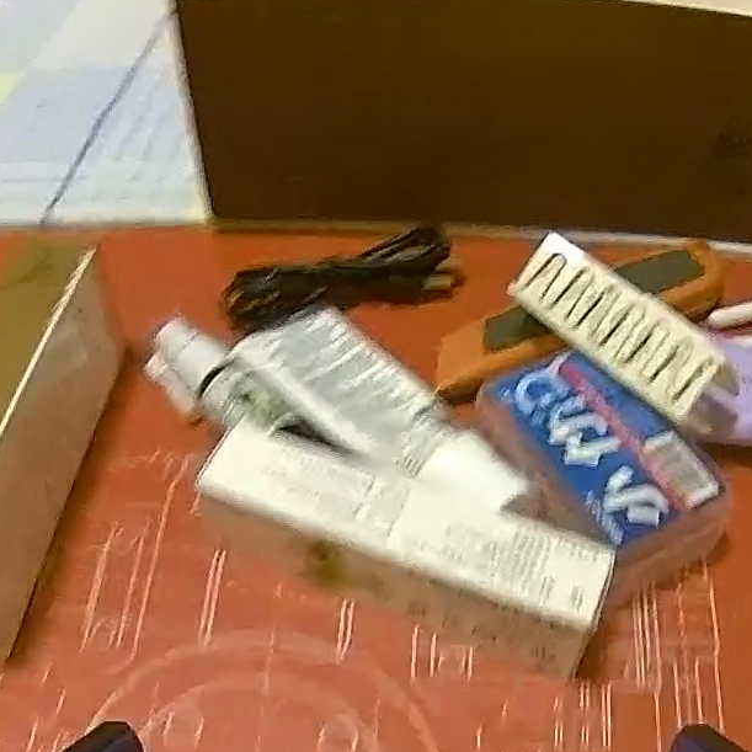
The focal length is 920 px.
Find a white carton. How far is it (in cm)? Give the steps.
Pixel: (508, 584)
Endpoints: (198, 476), (598, 616)
Span in the image = √((598 - 198)² + (616 - 476)²) = 424 px
Real span ≈ 12.6 cm
Depth = focal length · real span / span in the image = 920 · 12.6 / 424 = 27.3 cm
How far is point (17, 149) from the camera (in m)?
0.434
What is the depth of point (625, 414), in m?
0.301
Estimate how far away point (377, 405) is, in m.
0.328
